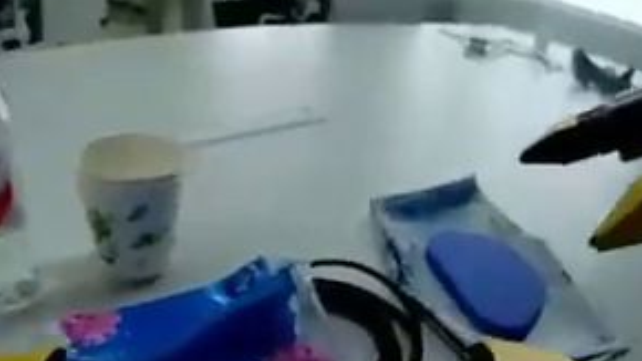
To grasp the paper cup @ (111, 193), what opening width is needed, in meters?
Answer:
About 0.055 meters.
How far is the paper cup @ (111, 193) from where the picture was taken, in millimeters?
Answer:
About 258 millimeters.
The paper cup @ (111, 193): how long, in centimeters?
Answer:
About 9.7 centimeters.
